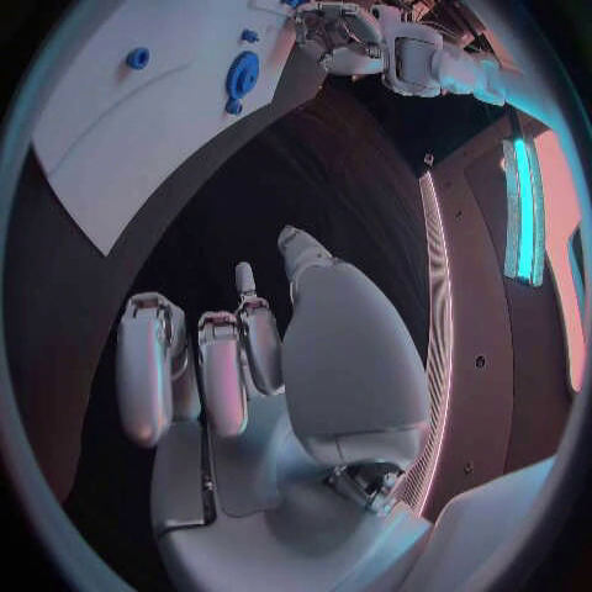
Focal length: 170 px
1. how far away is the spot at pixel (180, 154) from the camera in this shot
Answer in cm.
about 15.7cm
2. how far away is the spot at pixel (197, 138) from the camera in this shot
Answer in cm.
about 16.8cm
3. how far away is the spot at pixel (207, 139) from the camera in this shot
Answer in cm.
about 18.9cm
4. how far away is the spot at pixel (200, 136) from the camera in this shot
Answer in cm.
about 16.9cm
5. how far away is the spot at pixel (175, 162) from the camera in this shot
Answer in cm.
about 15.7cm
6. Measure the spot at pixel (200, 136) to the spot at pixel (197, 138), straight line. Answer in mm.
about 5mm
